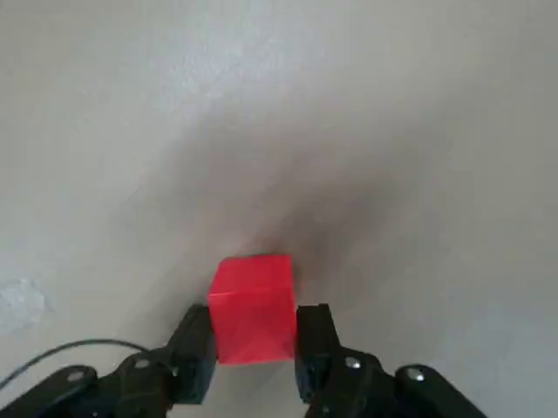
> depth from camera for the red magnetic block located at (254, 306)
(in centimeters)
13.0 cm.
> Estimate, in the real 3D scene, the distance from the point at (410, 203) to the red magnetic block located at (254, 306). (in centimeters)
Best guess: 9.2 cm.
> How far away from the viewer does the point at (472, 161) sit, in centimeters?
16.3 cm from the camera.
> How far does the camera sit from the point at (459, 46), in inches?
It's roughly 5.9 in from the lens.
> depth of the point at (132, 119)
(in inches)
That's 6.0 in.
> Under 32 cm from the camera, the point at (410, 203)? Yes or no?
Yes
